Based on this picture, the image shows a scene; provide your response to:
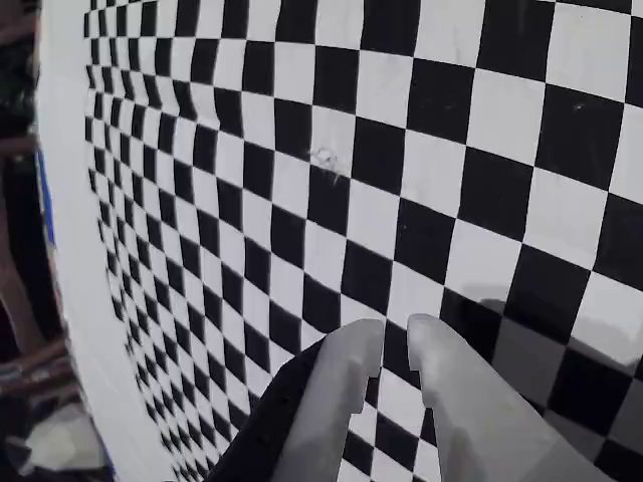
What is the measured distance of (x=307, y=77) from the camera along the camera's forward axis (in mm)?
174

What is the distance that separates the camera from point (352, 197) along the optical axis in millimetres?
173

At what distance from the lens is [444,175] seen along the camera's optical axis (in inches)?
5.73

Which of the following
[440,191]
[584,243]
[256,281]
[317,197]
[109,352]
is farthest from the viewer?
[109,352]

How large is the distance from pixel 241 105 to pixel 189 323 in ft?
0.465

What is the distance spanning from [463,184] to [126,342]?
1.171ft

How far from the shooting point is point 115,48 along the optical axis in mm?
289

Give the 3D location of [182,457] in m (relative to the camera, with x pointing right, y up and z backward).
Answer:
(-0.142, -0.174, -0.383)

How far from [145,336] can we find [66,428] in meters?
1.130

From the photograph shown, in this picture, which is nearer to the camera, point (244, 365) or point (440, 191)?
point (440, 191)

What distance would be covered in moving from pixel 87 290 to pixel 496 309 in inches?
17.37

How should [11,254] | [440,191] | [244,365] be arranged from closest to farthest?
[440,191] < [244,365] < [11,254]

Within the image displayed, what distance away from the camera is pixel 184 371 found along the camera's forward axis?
319 mm

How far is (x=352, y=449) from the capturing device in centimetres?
21.2

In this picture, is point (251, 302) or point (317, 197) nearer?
point (317, 197)

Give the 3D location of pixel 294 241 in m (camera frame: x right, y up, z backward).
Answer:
(-0.024, -0.001, -0.199)

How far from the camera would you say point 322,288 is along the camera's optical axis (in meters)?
0.194

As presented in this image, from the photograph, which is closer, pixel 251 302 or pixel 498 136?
pixel 498 136

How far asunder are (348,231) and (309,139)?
1.31 inches

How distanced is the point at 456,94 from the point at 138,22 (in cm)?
20.4

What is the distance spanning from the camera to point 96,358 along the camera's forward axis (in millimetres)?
519

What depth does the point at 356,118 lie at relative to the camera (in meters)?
0.164

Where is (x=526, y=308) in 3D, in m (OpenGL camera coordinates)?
(0.043, -0.018, -0.136)
